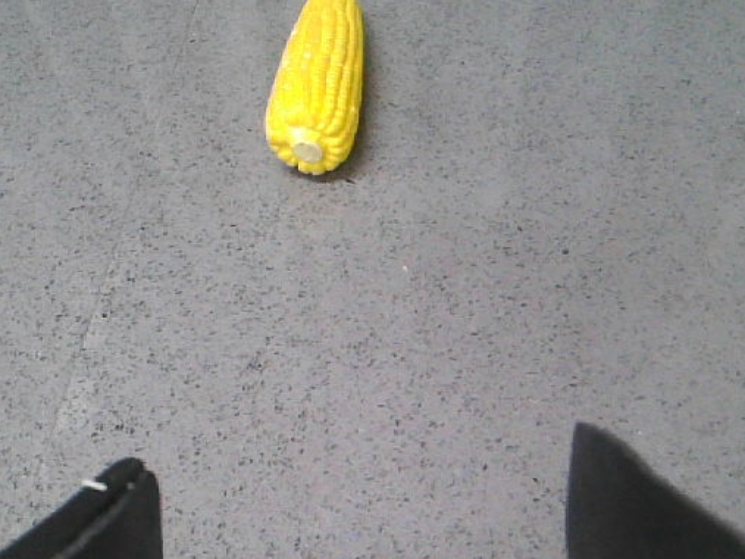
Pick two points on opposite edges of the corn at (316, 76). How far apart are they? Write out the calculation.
True size ≈ 4.9 cm
Edges: (279, 67), (362, 87)
Apparent size = √((362 - 279)² + (87 - 67)²) = 85 px
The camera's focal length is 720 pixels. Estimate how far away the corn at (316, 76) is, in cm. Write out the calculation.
Distance = focal length · true size / apparent size = 720 · 4.9 / 85 = 41.5 cm
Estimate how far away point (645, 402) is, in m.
0.318
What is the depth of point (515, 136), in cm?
43.8
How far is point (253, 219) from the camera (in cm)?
40.0
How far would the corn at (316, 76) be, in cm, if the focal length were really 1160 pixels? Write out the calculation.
Distance = focal length · true size / apparent size = 1160 · 4.9 / 85 = 66.9 cm
